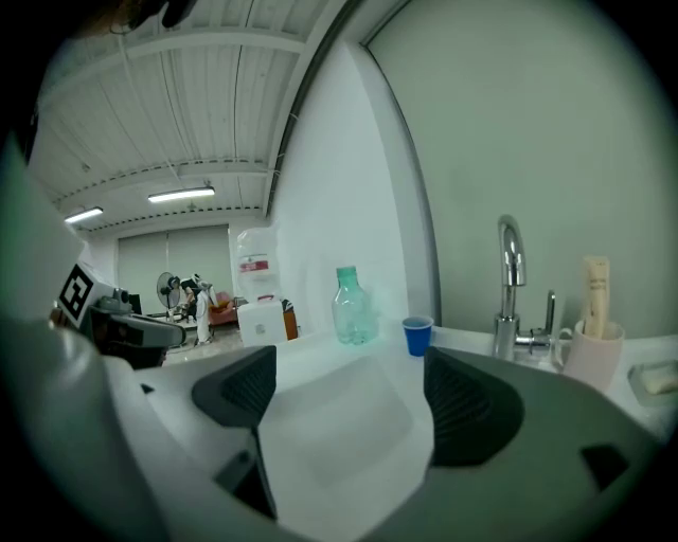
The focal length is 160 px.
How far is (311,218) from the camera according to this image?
1.09 metres

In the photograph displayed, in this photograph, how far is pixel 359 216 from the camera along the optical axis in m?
0.60

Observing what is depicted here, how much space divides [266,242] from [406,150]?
0.93 meters

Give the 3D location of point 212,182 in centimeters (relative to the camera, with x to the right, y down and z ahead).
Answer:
(-242.4, -160.4, 225.1)

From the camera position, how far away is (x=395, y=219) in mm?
451

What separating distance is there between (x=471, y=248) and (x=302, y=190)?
1272 millimetres

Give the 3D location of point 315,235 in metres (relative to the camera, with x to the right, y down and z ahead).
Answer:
(-0.191, -0.227, 1.054)

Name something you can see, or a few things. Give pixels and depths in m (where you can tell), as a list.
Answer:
- pink mug (593, 355)
- small blue cup (415, 336): 0.315 m
- clear green plastic bottle (352, 308)

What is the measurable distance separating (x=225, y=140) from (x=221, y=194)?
1.57 meters

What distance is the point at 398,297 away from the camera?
0.47 m

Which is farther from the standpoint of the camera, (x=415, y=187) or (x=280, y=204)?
(x=280, y=204)

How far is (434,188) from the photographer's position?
0.46 meters

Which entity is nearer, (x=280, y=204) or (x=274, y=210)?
(x=280, y=204)

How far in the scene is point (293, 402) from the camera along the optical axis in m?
0.23

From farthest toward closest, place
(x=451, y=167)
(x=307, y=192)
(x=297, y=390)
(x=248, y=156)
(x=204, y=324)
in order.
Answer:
(x=204, y=324) > (x=248, y=156) > (x=307, y=192) > (x=451, y=167) > (x=297, y=390)

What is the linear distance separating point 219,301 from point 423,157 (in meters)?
4.39

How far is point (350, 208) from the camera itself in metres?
0.66

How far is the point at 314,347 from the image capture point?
465 mm
